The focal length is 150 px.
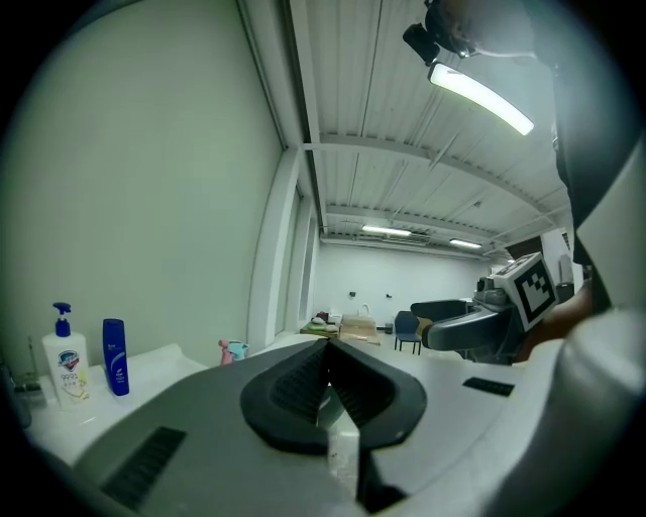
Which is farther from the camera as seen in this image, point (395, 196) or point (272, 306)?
point (395, 196)

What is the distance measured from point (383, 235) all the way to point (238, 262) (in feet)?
12.917

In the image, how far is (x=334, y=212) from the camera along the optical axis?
3.184 meters

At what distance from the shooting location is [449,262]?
13.191 feet

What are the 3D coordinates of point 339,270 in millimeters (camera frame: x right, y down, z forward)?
(401, 257, 4316)

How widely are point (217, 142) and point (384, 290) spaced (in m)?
4.413

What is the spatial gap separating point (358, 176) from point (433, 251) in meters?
3.258

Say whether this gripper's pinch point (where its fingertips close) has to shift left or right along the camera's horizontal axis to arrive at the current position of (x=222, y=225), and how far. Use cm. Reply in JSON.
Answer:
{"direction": "left", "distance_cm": 59.5}

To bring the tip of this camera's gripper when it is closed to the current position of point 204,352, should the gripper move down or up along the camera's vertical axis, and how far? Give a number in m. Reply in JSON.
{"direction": "down", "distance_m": 0.435}

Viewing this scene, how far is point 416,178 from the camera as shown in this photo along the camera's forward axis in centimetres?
202.6

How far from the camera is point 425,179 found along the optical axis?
6.540 ft

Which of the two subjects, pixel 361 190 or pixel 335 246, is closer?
pixel 361 190

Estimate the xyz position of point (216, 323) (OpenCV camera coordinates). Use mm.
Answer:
(-630, 362, 736)

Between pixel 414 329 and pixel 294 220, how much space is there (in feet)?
8.842

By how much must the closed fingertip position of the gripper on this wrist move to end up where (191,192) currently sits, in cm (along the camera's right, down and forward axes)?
(-59.8, -35.6, 39.7)

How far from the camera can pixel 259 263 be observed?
120.4 cm

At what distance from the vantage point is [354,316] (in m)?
2.521

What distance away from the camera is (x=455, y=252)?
3796 mm

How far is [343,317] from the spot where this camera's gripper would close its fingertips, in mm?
2475

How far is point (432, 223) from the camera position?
3025 millimetres

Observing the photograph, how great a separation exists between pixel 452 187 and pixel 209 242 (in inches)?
127.54

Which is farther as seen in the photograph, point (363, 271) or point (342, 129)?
point (363, 271)

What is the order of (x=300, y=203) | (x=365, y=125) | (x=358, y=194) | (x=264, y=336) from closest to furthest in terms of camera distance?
(x=264, y=336) < (x=365, y=125) < (x=300, y=203) < (x=358, y=194)

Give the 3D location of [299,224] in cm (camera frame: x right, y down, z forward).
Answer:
(-41.8, -58.1, 236.5)

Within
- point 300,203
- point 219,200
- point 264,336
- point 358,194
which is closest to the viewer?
point 219,200

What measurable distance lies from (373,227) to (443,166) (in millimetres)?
2016

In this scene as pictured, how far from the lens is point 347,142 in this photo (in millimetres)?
1513
